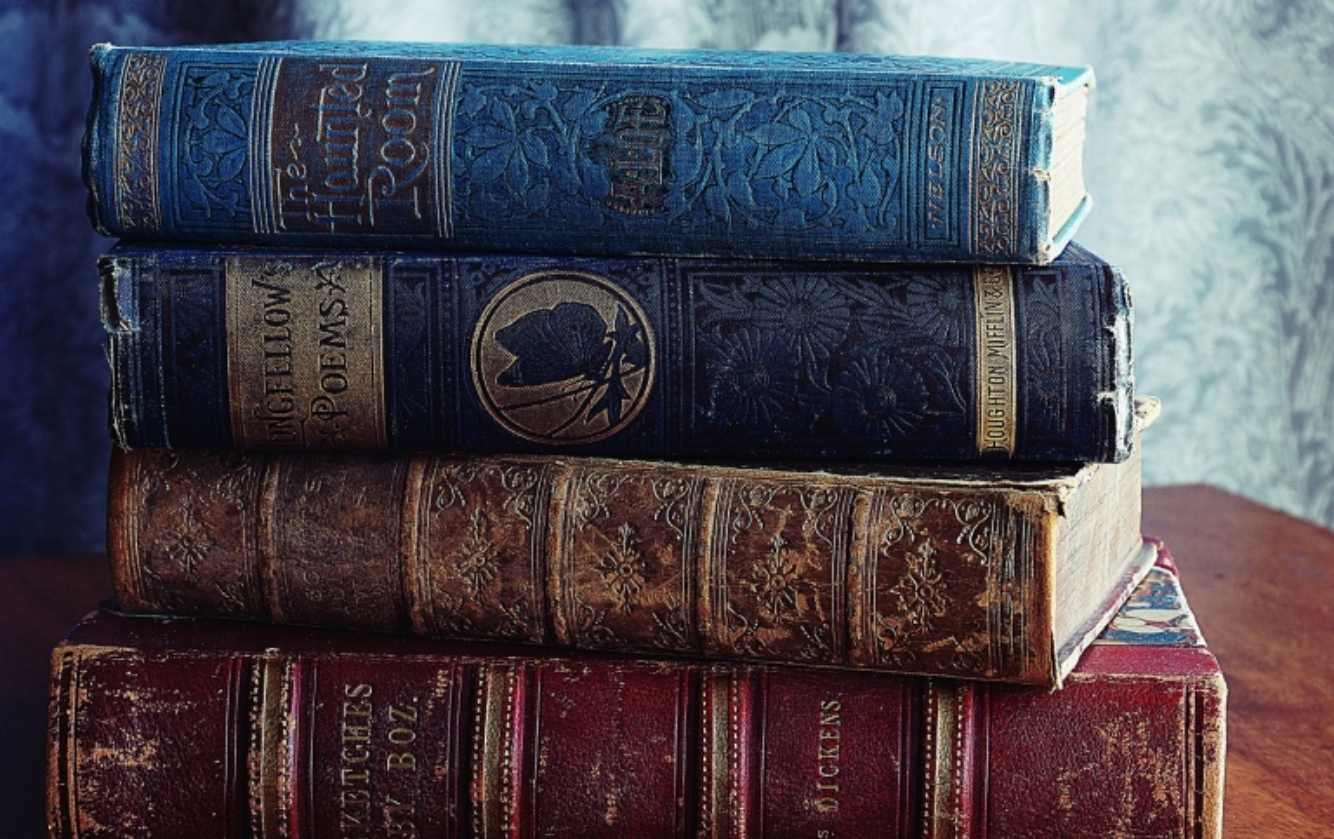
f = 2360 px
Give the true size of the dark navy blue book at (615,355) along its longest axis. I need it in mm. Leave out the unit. 192
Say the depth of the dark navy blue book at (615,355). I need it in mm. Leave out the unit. 447
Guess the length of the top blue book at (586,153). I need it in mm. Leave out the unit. 189
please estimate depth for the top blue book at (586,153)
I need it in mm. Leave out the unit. 447
